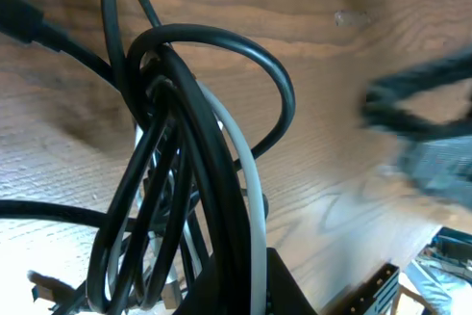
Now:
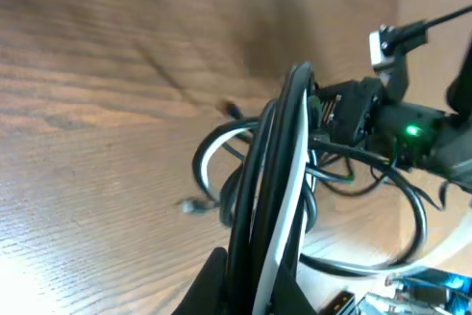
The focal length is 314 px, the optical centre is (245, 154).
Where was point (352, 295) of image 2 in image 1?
[396, 268]
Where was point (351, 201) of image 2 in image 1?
hidden
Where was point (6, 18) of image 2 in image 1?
out of view
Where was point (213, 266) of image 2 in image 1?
on the gripper
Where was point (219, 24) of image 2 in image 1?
out of view
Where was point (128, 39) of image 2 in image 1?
out of view
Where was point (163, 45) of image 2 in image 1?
out of view
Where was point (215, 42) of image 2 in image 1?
out of view
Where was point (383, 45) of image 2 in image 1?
out of view
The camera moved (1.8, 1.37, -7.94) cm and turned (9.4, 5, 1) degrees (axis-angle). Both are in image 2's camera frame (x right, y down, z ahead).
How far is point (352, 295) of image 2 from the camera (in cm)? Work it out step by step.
Same point in image 1: (396, 268)
Lens distortion: small
Corrected for the turn = (396, 268) rotated by (-9.4, -5, -1) degrees = (376, 322)
Parallax in y = 322 - 295 = 27 px
Pixels from centre = 322 - 154 = 168 px
Depth = (focal length * move down - pixels from centre * move ahead) / parallax = (314 * 1.37 - 168 * (-7.94)) / 27 = (430.18 - (-1333.92)) / 27 = 1764.1 / 27 = 65.3 cm
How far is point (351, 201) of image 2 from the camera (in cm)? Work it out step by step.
Same point in image 1: hidden, so can't triangulate
Depth: about 66.3 cm
